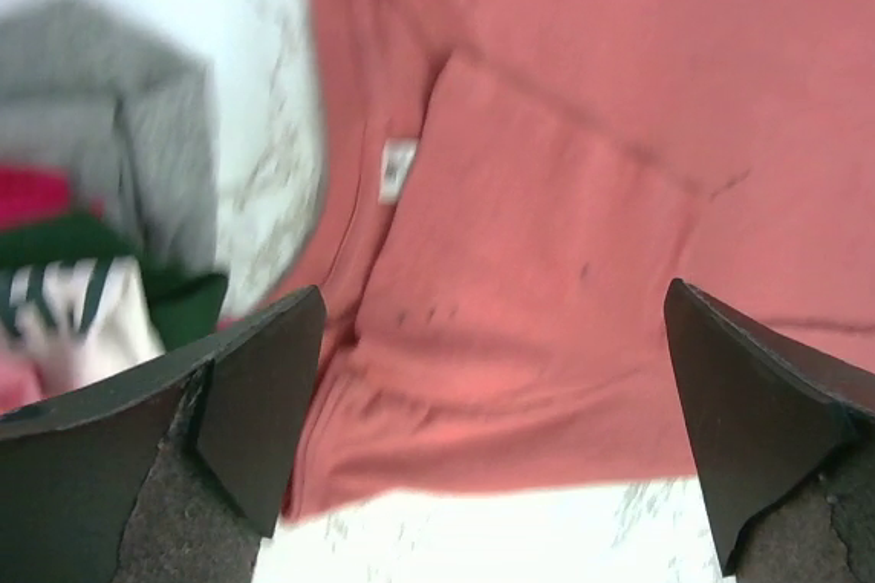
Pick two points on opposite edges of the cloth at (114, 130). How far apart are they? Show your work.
Real size ≈ 6.5 cm
Edges: (76, 192), (167, 45)
Size in pixels = √((167 − 76)² + (192 − 45)²) = 173 px
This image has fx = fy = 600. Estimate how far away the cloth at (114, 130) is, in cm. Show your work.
Distance = focal length × real size / size in pixels = 600 × 6.5 / 173 = 22.5 cm
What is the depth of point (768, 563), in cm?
9.4
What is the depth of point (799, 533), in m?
0.084
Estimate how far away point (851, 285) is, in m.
0.455
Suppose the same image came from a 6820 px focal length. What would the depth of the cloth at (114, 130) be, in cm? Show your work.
Distance = focal length × real size / size in pixels = 6820 × 6.5 / 173 = 256.2 cm
